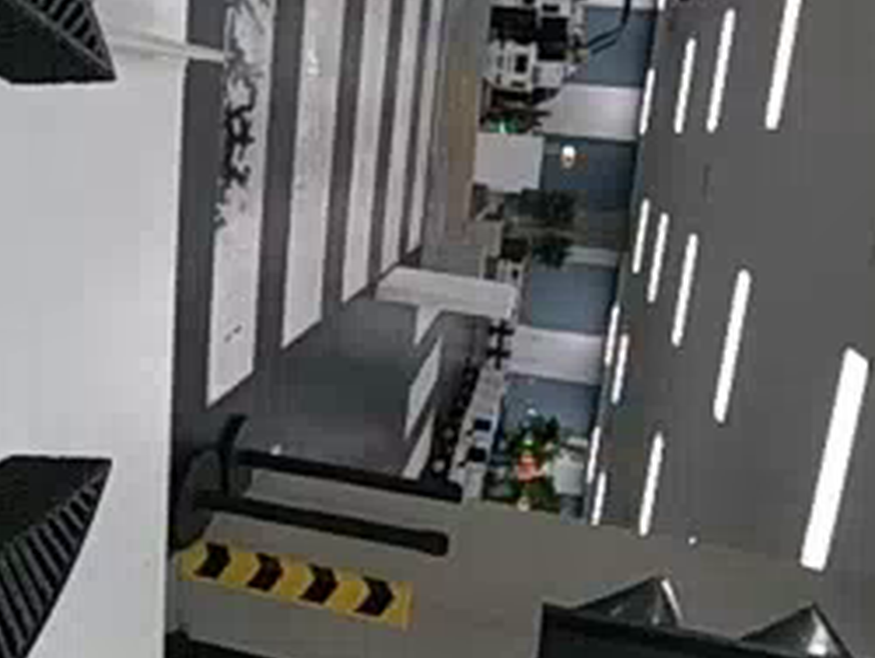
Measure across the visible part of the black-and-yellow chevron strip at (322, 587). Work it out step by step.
True span ≈ 78.2 cm
Endpoints: (184, 556), (412, 608)
Apparent span = √((412 - 184)² + (608 - 556)²) = 234 px
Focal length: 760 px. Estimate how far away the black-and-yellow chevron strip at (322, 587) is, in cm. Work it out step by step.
Depth = focal length × true span / apparent span = 760 × 78.2 / 234 = 254.0 cm
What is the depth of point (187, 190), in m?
2.284
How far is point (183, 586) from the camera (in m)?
2.513
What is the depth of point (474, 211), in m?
9.477
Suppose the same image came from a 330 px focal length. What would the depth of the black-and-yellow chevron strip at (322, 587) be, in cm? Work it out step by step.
Depth = focal length × true span / apparent span = 330 × 78.2 / 234 = 110.3 cm
